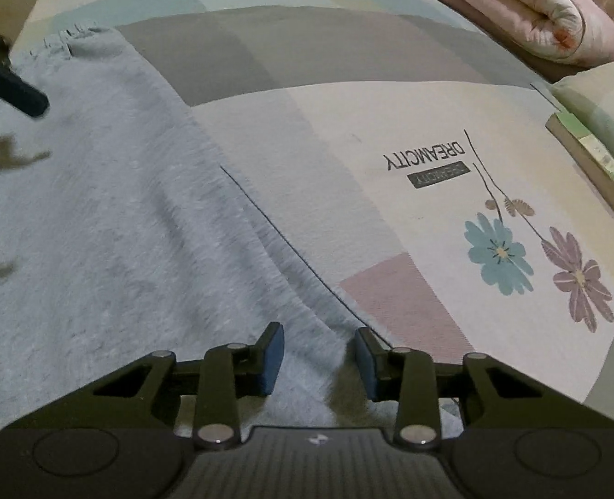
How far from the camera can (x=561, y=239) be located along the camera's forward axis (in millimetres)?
268

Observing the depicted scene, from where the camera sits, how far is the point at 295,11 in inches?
16.25

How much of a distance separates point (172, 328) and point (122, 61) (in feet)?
0.82

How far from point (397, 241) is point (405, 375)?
0.470 feet

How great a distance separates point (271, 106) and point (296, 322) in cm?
18.9

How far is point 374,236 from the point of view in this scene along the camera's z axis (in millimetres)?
214

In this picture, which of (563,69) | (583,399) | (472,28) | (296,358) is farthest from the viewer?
(472,28)

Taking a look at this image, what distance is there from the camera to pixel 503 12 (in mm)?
614

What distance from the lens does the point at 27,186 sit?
169mm

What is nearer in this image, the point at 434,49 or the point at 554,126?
the point at 554,126

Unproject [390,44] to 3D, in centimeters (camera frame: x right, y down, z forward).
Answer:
(11.5, -29.0, 41.0)

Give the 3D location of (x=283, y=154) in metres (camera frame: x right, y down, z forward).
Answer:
(-0.017, -0.067, 0.234)

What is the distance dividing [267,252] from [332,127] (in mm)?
138

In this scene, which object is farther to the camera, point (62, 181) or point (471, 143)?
point (471, 143)

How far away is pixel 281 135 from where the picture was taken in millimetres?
243

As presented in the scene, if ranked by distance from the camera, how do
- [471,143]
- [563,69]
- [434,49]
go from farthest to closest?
[563,69]
[434,49]
[471,143]

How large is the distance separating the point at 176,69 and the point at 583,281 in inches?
16.99

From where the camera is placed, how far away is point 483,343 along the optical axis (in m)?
0.19

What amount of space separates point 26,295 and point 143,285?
0.239ft

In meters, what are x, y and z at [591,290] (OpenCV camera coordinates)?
(0.271, 0.037, 0.242)

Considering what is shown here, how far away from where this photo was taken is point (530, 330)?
0.20 metres

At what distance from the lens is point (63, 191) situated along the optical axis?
173 mm

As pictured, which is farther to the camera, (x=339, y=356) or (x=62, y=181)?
(x=62, y=181)
